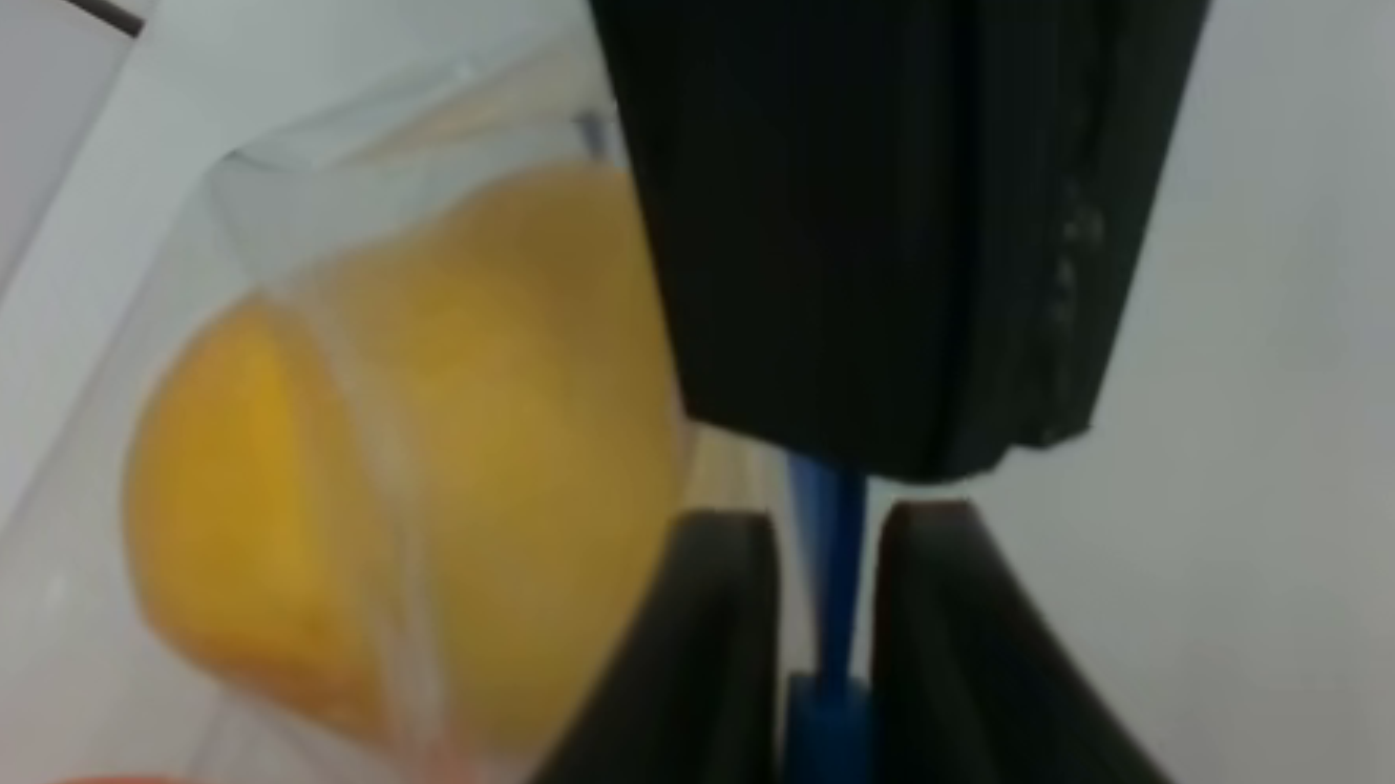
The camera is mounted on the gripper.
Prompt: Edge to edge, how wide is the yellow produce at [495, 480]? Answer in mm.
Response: I'd put it at 74 millimetres.

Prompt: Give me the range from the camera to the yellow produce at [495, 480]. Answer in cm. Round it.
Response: That's 25 centimetres.

